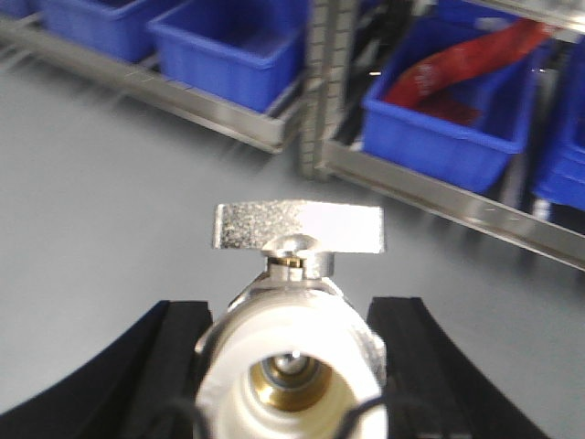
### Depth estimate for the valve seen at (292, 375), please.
Around 11.8 cm

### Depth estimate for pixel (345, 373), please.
Around 9.8 cm

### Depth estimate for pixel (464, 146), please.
Around 106.6 cm

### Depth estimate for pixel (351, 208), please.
Around 12.9 cm

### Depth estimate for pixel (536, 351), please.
Around 114.6 cm

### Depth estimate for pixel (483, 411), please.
Around 8.3 cm

